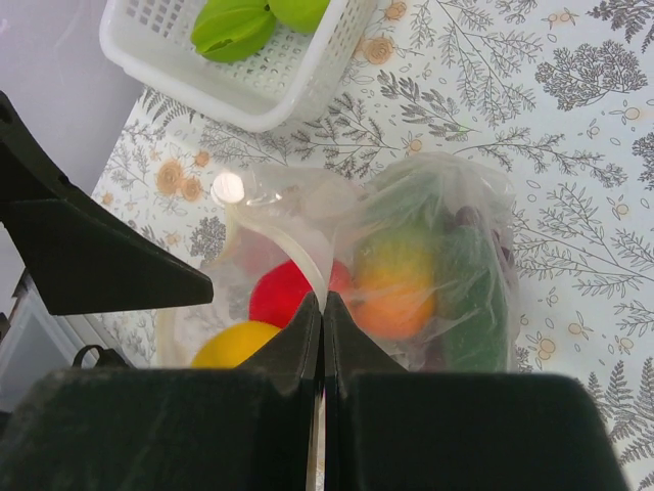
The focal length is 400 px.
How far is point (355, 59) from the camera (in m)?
0.398
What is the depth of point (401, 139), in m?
0.375
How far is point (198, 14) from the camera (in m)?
0.425
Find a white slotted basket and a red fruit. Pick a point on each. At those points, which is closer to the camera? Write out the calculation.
White slotted basket: pixel (271, 92), depth ~ 43.4 cm
Red fruit: pixel (278, 294), depth ~ 23.3 cm
Depths: 23.3 < 43.4
Closer to the camera: red fruit
